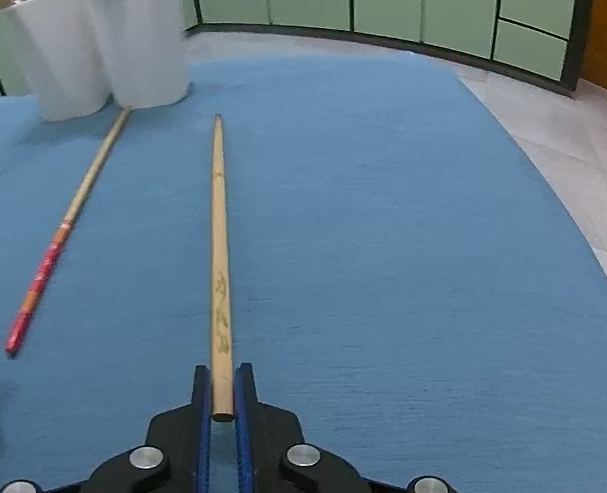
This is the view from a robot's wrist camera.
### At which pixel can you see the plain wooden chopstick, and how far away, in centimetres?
column 219, row 243, 18.4 cm

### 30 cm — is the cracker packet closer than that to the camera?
I can't find the cracker packet in this picture.

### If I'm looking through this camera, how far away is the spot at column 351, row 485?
I'd estimate 6.9 cm.

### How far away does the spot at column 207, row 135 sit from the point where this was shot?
It's about 28.9 cm away.

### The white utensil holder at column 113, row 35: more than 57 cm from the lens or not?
no

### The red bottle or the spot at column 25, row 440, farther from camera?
This image doesn't seem to have a red bottle in it.

